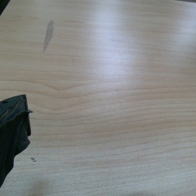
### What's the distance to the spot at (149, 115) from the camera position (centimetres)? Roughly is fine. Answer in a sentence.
In this image, the depth of the spot at (149, 115) is roughly 17 centimetres.

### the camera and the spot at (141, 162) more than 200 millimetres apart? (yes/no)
no

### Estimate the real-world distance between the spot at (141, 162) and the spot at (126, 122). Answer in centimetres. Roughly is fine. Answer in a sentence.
The vector from the spot at (141, 162) to the spot at (126, 122) has a length of 4 centimetres.

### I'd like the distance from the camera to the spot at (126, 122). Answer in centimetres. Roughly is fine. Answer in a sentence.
The spot at (126, 122) appears at a camera distance of 16 centimetres.

